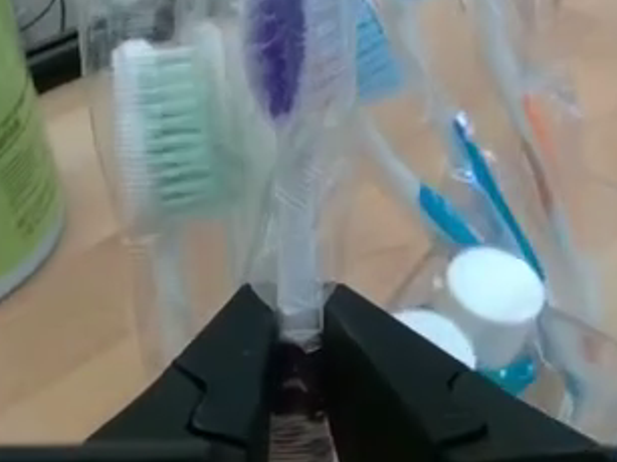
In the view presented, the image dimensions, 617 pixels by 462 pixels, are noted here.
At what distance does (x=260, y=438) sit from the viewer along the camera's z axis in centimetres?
7.1

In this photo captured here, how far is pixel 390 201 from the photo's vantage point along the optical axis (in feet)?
0.992

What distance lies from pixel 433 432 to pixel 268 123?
1.95 inches

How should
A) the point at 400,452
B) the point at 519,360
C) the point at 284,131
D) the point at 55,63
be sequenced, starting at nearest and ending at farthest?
1. the point at 400,452
2. the point at 284,131
3. the point at 519,360
4. the point at 55,63

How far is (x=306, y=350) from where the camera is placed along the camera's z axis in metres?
0.095

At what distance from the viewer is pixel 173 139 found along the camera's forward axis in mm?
107

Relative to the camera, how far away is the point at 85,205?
28.9cm

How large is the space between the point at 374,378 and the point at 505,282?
9.3 centimetres

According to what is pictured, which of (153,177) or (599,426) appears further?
(599,426)

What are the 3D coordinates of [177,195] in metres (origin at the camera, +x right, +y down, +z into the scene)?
(-0.023, -0.006, 0.111)

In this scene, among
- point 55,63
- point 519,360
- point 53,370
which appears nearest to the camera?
point 519,360

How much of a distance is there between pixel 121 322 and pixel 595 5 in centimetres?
36.2

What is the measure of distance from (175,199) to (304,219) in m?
0.027

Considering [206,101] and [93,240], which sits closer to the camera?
[206,101]

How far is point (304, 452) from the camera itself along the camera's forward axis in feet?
0.327

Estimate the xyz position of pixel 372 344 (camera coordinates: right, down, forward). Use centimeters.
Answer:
(0.8, 1.4, 8.4)

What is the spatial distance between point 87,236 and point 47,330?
0.048 metres

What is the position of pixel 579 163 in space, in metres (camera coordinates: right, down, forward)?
(0.129, -0.033, 0.328)

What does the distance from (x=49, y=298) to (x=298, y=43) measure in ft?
0.668

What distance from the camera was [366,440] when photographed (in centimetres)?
8.2

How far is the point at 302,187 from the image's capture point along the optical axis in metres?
0.096

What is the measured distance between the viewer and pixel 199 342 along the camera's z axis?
0.082 meters

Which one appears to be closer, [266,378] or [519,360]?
[266,378]
